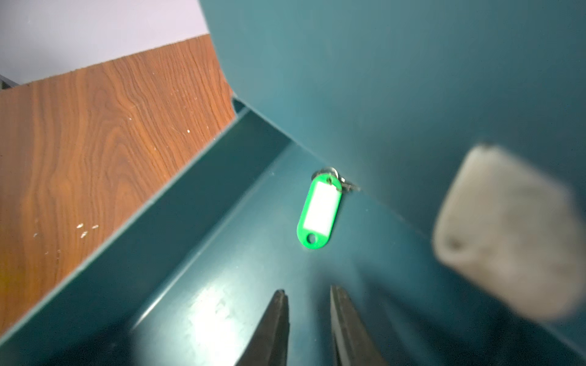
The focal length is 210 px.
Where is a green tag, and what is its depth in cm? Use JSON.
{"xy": [320, 209], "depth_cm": 14.8}
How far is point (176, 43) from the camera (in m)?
0.372
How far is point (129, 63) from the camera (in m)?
0.346
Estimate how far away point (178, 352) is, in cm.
13.1
